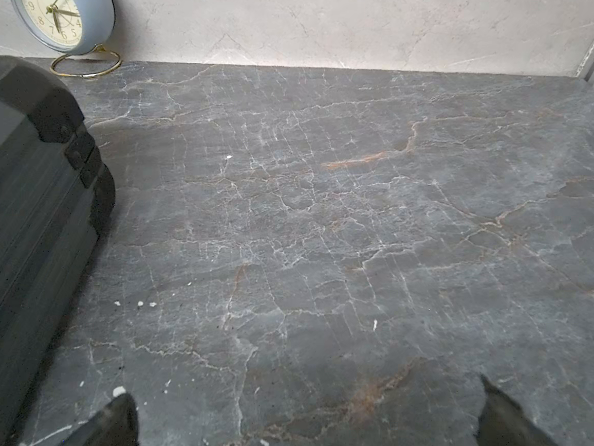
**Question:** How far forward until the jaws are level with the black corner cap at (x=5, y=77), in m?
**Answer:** Approximately 0.112 m.

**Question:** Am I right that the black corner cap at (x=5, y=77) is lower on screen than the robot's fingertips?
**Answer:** No.

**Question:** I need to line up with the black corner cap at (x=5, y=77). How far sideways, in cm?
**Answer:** Around 15.1 cm left.

